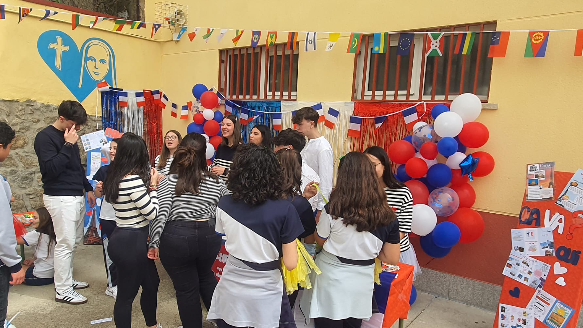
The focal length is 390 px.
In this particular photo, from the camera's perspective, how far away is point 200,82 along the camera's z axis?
6124 mm

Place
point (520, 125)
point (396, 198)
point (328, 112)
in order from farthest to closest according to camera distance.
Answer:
1. point (328, 112)
2. point (520, 125)
3. point (396, 198)

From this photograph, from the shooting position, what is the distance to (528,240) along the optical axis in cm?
309

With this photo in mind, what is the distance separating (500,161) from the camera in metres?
3.76

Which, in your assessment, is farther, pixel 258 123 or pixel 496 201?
pixel 258 123

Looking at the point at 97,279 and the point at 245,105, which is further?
the point at 245,105

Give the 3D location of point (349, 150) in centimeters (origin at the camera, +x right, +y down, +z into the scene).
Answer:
(68, -16, 457)

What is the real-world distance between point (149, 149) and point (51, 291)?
302cm

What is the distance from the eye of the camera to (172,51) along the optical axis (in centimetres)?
649

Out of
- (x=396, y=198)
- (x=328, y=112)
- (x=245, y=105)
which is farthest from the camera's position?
(x=245, y=105)

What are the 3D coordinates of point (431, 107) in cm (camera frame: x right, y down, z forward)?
(143, -58, 400)

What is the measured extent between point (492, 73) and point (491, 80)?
65 mm

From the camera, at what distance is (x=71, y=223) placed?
3610 mm

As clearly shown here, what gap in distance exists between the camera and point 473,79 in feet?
12.9

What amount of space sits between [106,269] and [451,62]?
412 cm

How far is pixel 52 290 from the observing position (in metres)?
3.90

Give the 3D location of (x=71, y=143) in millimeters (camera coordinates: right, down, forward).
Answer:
(-1955, -179, 3394)

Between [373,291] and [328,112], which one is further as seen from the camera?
[328,112]

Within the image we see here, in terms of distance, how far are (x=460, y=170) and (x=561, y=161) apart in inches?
32.8

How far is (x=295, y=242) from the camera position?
2.15 metres

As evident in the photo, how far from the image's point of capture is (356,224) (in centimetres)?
225

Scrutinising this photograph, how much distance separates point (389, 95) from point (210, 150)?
2399mm

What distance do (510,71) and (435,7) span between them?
100 centimetres
